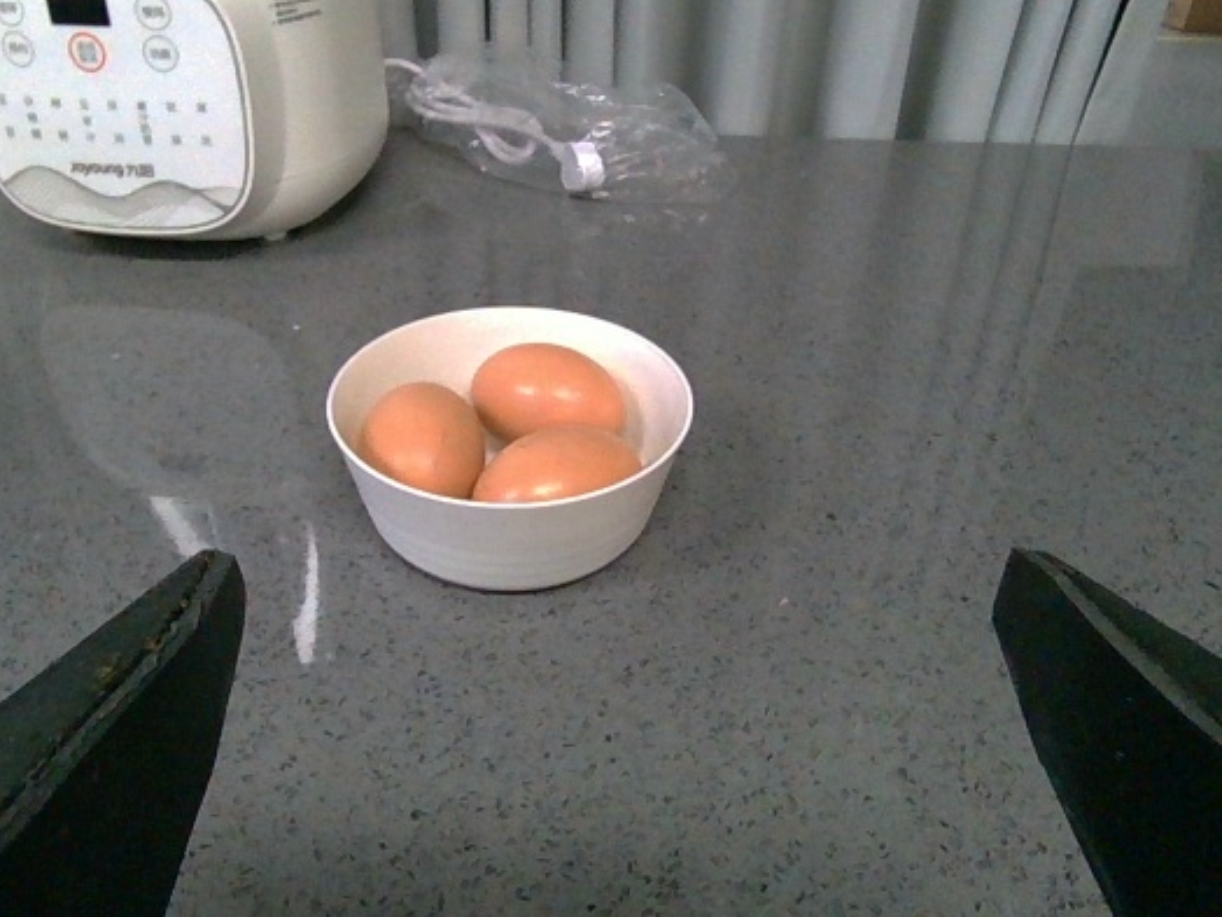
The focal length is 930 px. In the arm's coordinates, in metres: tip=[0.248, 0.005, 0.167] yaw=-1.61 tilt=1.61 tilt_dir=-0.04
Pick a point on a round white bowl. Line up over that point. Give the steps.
Round white bowl: pixel (514, 523)
Spot straight below the gripper: below the picture
Error right in the picture ≈ -0.014 m
Error up in the picture ≈ 0.132 m
Picture right, in the arm's axes = (cos(yaw), sin(yaw)) = (cos(-1.61), sin(-1.61)) = (-0.039, -0.999)
Picture up, in the arm's axes = (-sin(yaw), cos(yaw)) = (0.999, -0.039)
Move = error right × picture right + error up × picture up = -0.014 × (-0.039, -0.999) + 0.132 × (0.999, -0.039) = (0.132, 0.009) m
New position = tip + move = (0.248, 0.005) + (0.132, 0.009) = (0.380, 0.014) m
Distance to move = √(0.132² + 0.009²) = 0.132 m
Lined up already (within 0.02 m)? 0.132 ≥ 0.02, so no
